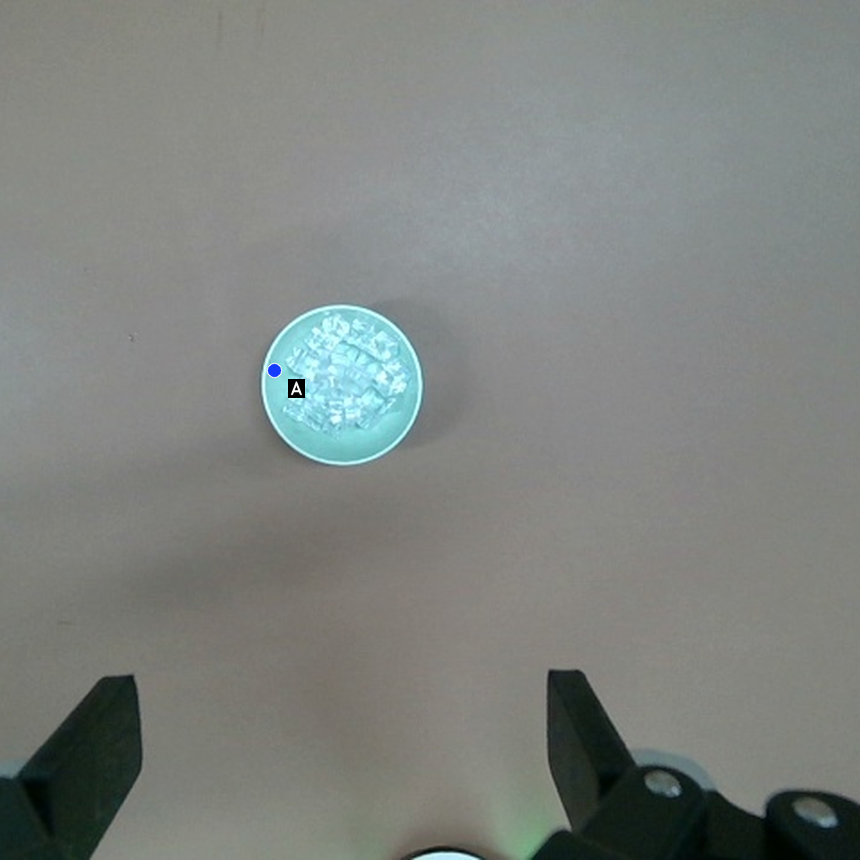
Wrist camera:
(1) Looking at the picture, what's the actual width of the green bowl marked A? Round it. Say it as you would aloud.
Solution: Five inches
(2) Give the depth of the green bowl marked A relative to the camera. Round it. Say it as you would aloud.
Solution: Twenty-three inches
